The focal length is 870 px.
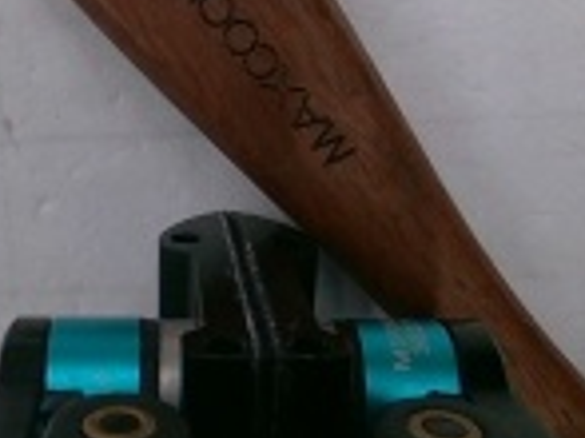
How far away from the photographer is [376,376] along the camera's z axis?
75 mm

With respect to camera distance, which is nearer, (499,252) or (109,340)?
(109,340)

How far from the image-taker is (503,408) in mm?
75

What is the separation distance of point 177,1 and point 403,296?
3.9 cm

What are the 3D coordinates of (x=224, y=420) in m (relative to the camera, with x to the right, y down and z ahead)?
(-0.006, 0.017, 0.071)

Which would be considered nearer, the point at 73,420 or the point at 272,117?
the point at 73,420

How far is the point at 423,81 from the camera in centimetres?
10.7

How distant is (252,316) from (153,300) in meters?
0.04

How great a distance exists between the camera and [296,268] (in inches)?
3.47

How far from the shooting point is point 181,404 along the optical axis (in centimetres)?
7.2

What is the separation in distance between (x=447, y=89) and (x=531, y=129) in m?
0.01

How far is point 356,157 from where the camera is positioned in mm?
96

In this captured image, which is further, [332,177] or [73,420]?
[332,177]

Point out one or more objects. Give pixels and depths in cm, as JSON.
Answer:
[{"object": "spoon handle", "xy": [300, 85], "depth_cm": 9.4}]

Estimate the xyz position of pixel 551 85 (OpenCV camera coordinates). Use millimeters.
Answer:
(30, -16, 108)

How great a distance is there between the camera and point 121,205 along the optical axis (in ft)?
0.35

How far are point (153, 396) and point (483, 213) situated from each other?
57 mm

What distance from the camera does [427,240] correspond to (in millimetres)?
99
